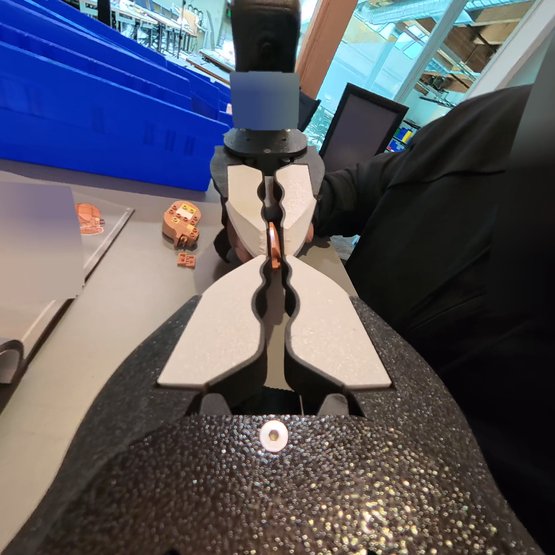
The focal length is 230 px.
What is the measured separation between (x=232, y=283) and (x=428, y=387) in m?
0.077

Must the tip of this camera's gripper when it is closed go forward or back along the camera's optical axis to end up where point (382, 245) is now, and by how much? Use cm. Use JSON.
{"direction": "forward", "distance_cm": 19.5}

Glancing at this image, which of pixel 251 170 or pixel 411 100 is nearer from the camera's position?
pixel 251 170

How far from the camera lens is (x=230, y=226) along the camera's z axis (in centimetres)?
19.7

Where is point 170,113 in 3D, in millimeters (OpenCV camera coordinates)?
(-121, -186, 264)

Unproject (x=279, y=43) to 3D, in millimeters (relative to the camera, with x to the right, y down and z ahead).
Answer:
(1, -158, 157)

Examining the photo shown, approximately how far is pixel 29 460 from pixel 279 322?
180 millimetres

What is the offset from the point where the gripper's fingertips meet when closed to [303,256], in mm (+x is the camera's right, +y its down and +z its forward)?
(40, -21, 207)

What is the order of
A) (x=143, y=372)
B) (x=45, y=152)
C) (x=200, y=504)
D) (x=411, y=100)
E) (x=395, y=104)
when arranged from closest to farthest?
(x=200, y=504), (x=143, y=372), (x=45, y=152), (x=395, y=104), (x=411, y=100)

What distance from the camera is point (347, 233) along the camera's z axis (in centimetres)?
43.1

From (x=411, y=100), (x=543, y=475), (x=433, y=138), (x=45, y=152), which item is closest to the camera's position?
(x=543, y=475)

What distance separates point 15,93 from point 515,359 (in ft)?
1.600

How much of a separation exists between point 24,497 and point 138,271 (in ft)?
0.490

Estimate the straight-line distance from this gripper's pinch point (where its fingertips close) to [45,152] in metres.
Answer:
0.294

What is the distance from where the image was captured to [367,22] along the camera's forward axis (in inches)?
157.48

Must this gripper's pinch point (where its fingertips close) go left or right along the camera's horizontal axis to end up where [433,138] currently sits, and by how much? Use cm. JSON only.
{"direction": "right", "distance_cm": 21.3}

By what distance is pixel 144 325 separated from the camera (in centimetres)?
17.8

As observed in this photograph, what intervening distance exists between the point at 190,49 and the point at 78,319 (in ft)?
19.637

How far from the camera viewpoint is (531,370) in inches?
7.27

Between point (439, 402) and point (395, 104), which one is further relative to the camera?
point (395, 104)

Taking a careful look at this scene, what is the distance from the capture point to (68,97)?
222mm

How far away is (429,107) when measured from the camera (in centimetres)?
439.3

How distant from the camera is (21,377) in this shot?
0.425 feet

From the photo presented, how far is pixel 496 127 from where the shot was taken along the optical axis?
0.256 metres

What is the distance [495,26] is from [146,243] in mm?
5671

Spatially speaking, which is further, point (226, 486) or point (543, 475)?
point (543, 475)

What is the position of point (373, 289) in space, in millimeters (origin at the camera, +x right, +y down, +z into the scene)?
(139, 17, 336)
